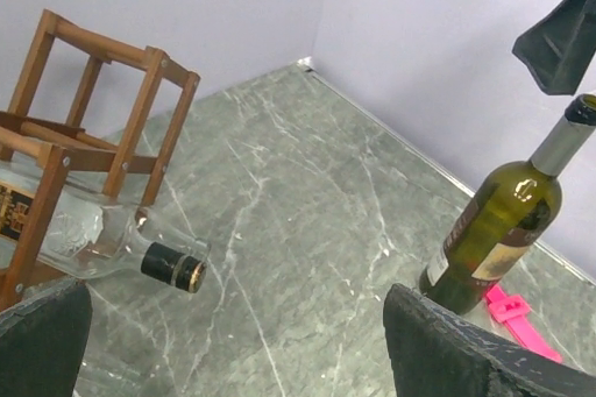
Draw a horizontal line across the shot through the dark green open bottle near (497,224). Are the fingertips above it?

no

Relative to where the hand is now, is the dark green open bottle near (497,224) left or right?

right

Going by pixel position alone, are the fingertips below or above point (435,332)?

above

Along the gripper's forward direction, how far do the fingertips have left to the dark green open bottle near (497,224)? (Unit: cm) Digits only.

23.7

